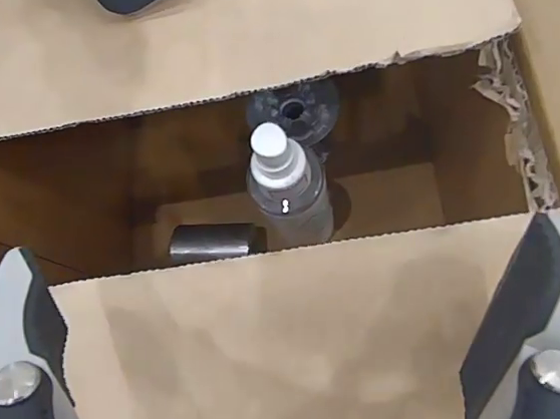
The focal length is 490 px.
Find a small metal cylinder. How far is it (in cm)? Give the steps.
Pixel: (210, 242)
Edges: (169, 246), (266, 235)
Span in pixels = sqrt((266 - 169)**2 + (246 - 235)**2) = 98 px
Physical span ~ 6.2 cm
Depth = focal length * physical span / span in pixels = 490 * 6.2 / 98 = 31.0 cm
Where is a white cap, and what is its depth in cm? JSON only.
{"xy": [286, 179], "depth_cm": 23.2}
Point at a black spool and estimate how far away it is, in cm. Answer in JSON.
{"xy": [293, 107], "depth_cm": 29.5}
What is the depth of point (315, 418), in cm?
14.7
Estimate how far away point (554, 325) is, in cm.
7.6
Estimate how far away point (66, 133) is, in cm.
27.4
